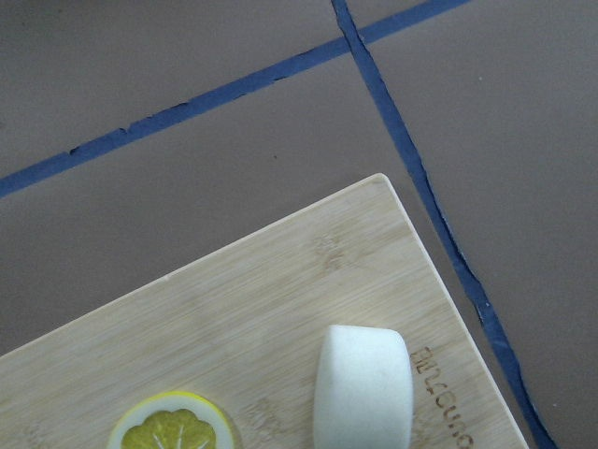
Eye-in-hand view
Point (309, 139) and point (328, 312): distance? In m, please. Roughly 0.093 meters.
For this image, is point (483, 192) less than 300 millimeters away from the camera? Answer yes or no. yes
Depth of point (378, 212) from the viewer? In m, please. The camera is 0.215 meters from point (378, 212).
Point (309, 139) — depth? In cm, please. The camera is 23.5 centimeters from point (309, 139).
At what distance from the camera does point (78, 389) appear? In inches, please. I'd say 8.1 inches.
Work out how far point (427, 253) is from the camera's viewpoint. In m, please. Estimated at 0.215 meters.
